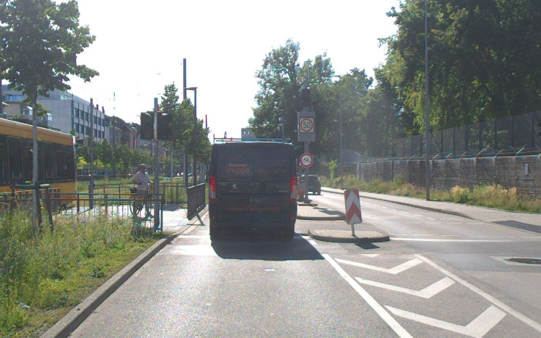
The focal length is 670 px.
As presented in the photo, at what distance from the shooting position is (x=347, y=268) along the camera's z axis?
10.8m

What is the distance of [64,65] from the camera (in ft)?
45.7

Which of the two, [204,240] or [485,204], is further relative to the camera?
[485,204]

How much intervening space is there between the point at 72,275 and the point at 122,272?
2.27 ft

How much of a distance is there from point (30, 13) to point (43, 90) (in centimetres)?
155

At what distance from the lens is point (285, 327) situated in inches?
266

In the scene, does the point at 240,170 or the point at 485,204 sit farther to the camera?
the point at 485,204

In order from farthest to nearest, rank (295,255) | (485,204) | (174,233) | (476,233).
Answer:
(485,204), (476,233), (174,233), (295,255)

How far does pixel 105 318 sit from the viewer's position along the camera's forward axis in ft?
22.5

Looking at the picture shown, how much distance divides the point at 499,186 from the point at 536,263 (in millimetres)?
18800

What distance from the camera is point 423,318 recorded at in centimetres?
711

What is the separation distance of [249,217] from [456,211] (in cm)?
1358

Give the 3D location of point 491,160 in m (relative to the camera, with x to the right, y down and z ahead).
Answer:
(10.31, -0.37, 31.35)

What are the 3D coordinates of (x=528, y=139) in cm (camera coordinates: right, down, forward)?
(1280, -139, 3333)

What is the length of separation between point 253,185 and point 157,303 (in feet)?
22.8

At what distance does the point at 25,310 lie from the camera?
6.56 m

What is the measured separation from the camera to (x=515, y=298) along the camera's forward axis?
8.37 meters

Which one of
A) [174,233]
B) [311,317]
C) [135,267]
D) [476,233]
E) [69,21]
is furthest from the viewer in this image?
[476,233]

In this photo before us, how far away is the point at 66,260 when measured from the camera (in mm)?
9849

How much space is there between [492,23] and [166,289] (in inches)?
1782

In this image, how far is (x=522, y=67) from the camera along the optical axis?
1709 inches

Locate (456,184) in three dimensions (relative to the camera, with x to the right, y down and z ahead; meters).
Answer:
(10.04, 0.80, 36.30)

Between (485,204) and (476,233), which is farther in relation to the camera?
(485,204)
